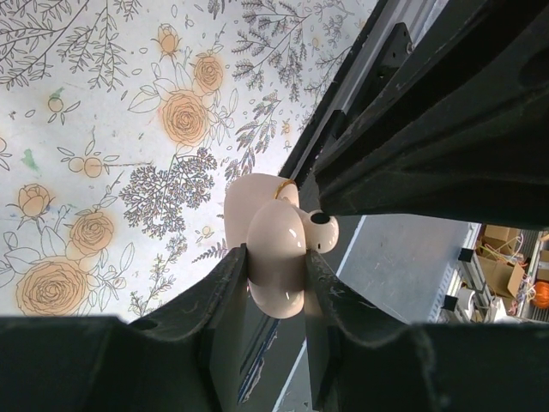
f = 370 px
Q: Give the depth of the point at 113,265 relative to the camera.
A: 26 cm
Q: camera to the point at 232,383 distance pls
A: 10 cm
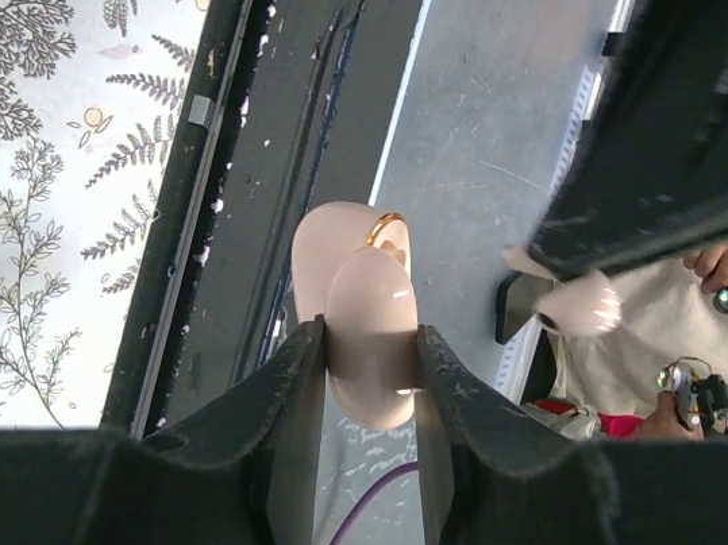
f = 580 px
Q: Give the depth of the point at 293,54 relative to the camera.
A: 30 cm
Q: camera to the point at 628,99 distance pls
A: 12 cm
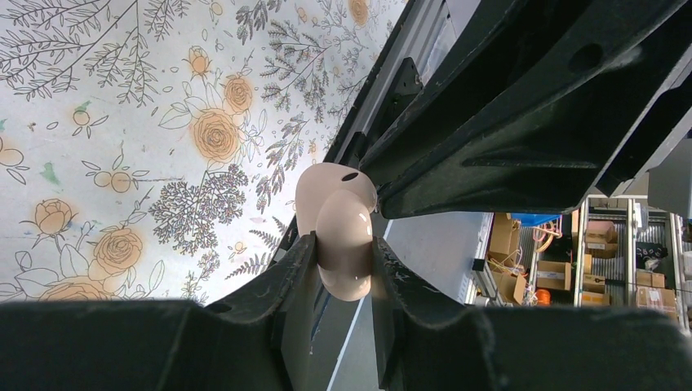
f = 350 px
Q: Give the depth of the point at 48,270 relative to the camera.
A: 19 cm
Q: camera to the point at 490,173 distance pls
A: 13 cm
